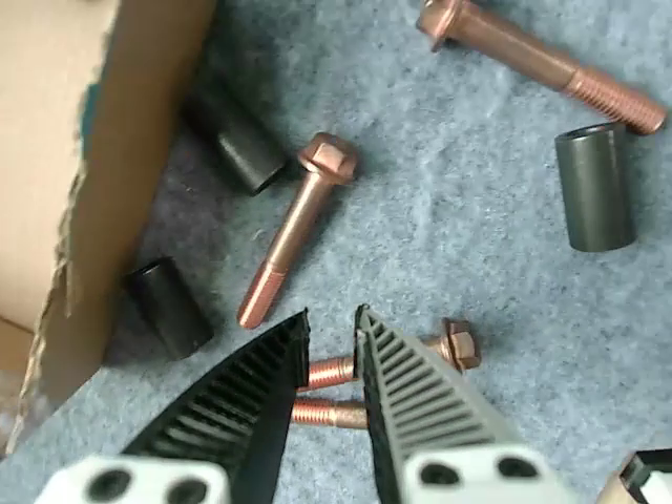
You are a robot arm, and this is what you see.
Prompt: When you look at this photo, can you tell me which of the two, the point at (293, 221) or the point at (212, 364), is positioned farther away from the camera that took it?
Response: The point at (212, 364).

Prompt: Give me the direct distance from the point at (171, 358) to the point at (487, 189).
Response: Roughly 4.9 inches.

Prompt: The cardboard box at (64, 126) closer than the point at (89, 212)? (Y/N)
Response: N.

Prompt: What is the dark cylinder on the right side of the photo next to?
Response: It is next to the threaded end of a copper-coloured bolt.

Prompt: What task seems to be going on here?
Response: The gripper seems to be picking up or sorting loose hardware.

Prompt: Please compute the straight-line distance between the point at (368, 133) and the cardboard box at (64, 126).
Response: Roughly 4.2 inches.

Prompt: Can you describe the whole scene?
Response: Several copper-coloured bolts and a few dark cylindrical sleeves are scattered on a mottled grey-blue surface. Part of a cardboard box shows on the left, and a gripper with ridged jaws reaches in from the bottom.

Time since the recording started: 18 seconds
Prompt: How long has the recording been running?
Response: 18 seconds

